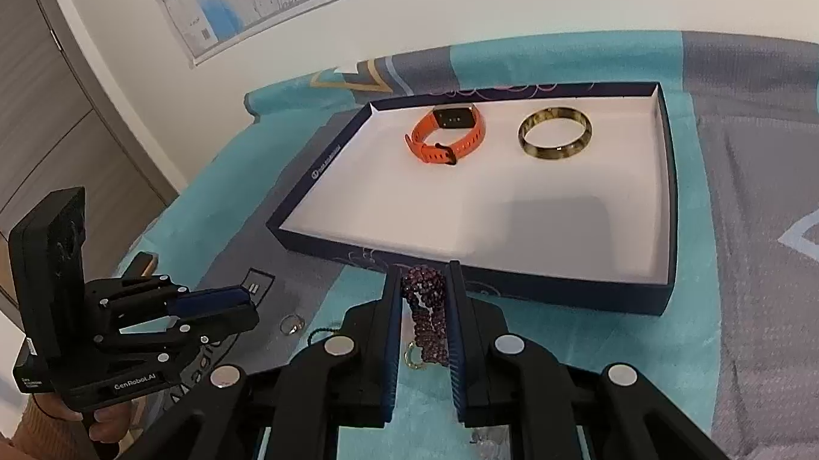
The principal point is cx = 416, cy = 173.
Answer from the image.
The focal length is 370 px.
In centimetres, what is the displacement from the camera's optical center to the orange watch? Use the axes x right, y up, z backward.

(3.3, 6.4, -33.7)

